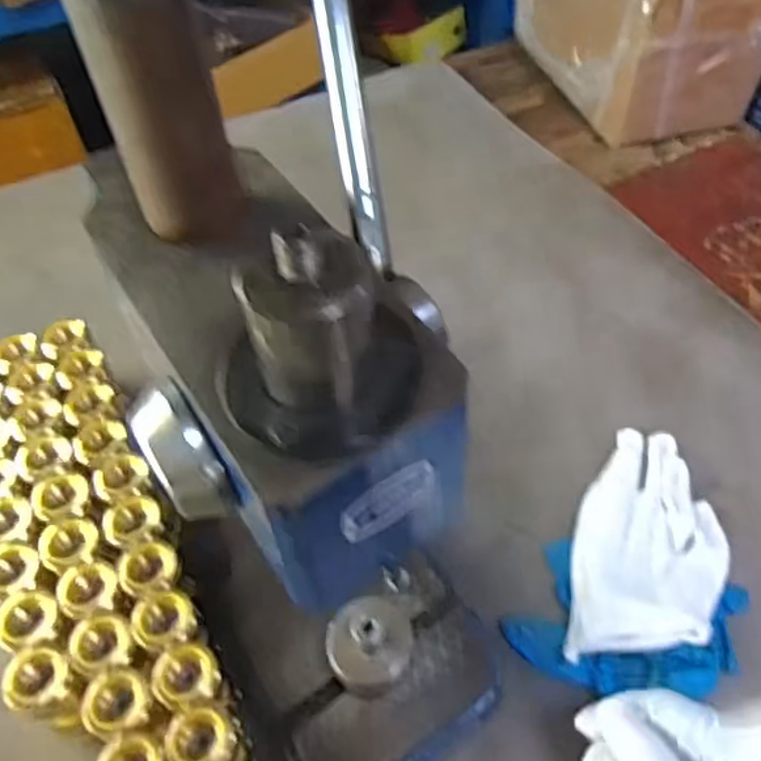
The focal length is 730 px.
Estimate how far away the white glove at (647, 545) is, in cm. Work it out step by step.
Endpoints: (635, 429), (635, 653)
Real size ~ 15.1 cm
Size in pixels = 653 - 429 = 224 px
Depth = focal length * real size / size in pixels = 730 * 15.1 / 224 = 49.2 cm
